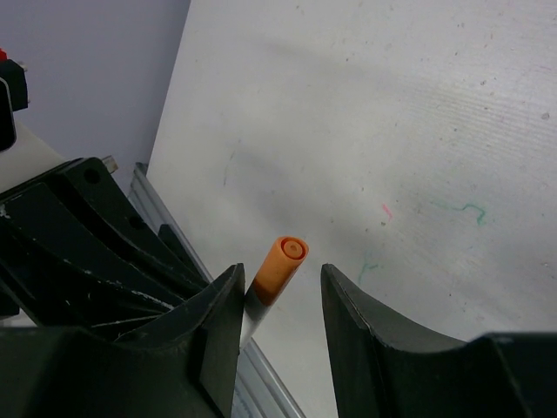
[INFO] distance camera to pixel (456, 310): 21.2 cm
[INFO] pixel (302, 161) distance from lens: 32.5 cm
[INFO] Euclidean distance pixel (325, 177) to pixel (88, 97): 47.5 cm
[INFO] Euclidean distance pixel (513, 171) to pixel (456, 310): 8.9 cm
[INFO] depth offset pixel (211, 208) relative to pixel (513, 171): 25.6 cm
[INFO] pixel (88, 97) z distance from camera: 56.3 cm
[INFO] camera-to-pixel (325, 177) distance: 30.2 cm
